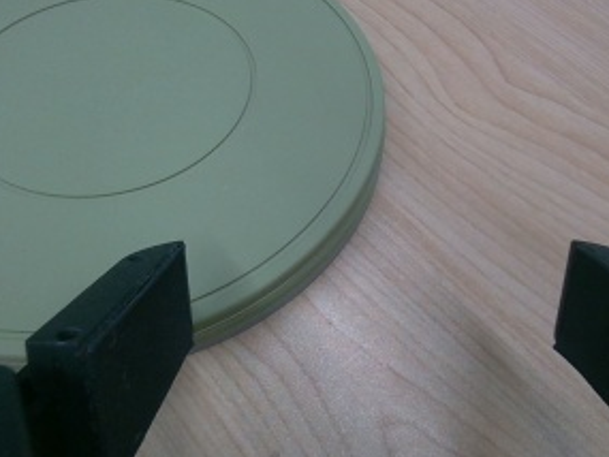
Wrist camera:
How far apart, point to point, are the point at (383, 223) and the plate at pixel (95, 139) in inches?
around 3.3 inches
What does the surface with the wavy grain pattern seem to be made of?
Light wood
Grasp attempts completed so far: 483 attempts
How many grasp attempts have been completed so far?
So far, 483 grasp attempts have been completed.
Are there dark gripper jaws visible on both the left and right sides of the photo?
Yes, on both sides
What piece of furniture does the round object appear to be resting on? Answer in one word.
Table
The plate at pixel (95, 139) and the point at (466, 133): which of them is farther from the lens?
the point at (466, 133)
